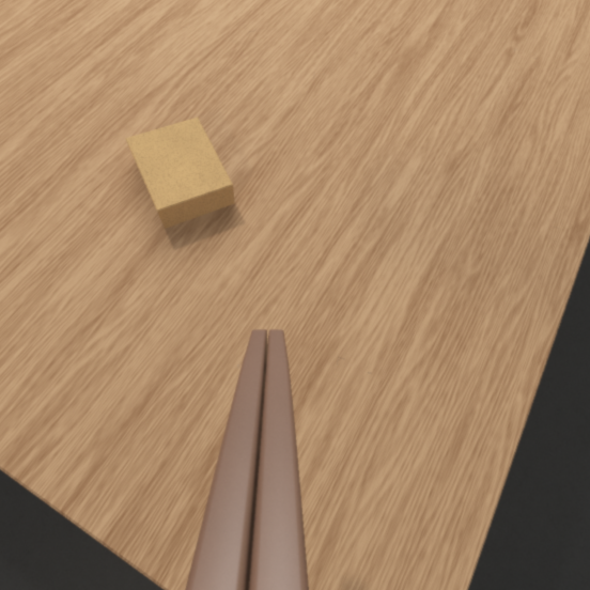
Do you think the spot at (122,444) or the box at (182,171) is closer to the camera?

The spot at (122,444).

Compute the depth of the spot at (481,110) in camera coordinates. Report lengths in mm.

370 mm.

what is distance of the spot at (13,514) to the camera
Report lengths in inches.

32.4 in.

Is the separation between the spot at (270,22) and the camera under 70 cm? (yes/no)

Yes.

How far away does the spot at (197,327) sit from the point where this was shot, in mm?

268 mm.

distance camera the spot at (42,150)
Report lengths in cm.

30.6 cm.

